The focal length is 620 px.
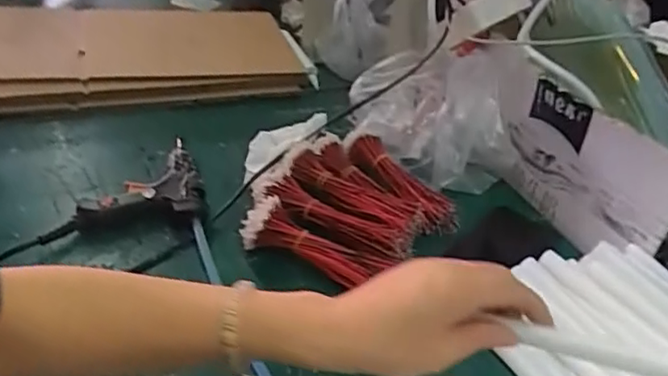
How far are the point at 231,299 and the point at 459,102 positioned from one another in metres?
0.40

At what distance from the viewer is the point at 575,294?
0.50m

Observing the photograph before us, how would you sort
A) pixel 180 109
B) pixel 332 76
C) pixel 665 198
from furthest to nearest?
pixel 332 76, pixel 180 109, pixel 665 198

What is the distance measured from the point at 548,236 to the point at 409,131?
18.0 centimetres

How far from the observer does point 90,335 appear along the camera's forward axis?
0.36 meters

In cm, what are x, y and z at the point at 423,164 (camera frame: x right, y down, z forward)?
(9.3, -2.5, 64.4)

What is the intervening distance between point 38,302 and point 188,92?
34.6cm

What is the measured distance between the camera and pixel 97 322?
359mm

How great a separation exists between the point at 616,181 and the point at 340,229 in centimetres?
24.8

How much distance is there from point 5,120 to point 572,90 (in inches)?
21.72

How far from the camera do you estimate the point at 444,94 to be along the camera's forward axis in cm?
67.4

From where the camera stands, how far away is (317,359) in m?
0.35

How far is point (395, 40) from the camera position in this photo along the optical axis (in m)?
0.93

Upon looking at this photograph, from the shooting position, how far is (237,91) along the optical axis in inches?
27.25

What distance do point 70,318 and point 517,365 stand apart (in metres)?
0.32

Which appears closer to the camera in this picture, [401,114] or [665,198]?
[665,198]

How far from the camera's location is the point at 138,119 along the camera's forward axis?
2.192 ft

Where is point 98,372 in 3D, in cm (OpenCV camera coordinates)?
(-13.8, 10.8, 36.1)

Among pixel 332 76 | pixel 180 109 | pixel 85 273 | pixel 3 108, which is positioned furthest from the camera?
pixel 332 76

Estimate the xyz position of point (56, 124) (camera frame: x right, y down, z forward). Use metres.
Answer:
(-0.286, -0.065, 0.636)

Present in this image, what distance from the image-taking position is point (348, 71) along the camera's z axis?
87.7 centimetres

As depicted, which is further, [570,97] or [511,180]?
[511,180]

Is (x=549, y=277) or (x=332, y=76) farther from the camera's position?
(x=332, y=76)
